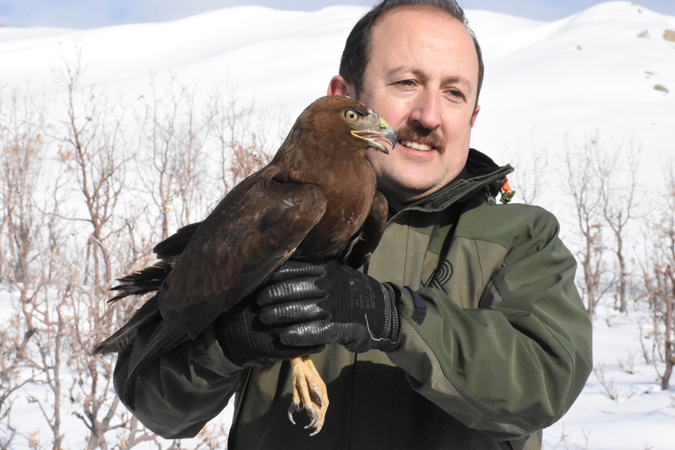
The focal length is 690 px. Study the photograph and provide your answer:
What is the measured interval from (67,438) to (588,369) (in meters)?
9.51

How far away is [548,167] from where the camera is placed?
87.1 feet

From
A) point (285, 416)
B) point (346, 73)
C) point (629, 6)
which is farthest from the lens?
point (629, 6)

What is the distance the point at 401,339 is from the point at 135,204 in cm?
1618

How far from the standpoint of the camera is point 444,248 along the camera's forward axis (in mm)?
2698

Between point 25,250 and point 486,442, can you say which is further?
point 25,250

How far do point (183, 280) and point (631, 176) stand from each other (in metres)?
25.8

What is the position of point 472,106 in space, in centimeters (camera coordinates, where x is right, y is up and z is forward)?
(59, 52, 303)

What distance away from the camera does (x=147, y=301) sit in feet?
8.65

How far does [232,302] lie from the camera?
2308mm

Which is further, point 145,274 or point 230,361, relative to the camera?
point 145,274

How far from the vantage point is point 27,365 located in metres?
8.26

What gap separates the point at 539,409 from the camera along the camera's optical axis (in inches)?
85.5

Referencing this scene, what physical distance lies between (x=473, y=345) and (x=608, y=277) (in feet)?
68.1

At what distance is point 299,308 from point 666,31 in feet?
155

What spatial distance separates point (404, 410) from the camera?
240 centimetres

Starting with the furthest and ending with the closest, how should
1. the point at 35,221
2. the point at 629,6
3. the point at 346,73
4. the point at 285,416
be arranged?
the point at 629,6
the point at 35,221
the point at 346,73
the point at 285,416

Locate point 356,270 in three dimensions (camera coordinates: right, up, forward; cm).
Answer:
(7, -16, 248)

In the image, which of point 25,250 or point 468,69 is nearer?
point 468,69

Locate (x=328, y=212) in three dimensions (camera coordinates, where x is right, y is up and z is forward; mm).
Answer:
(-31, 42, 2350)

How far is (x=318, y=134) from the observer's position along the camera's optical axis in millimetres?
2466

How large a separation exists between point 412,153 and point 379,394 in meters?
0.99

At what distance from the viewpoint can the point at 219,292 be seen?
232cm
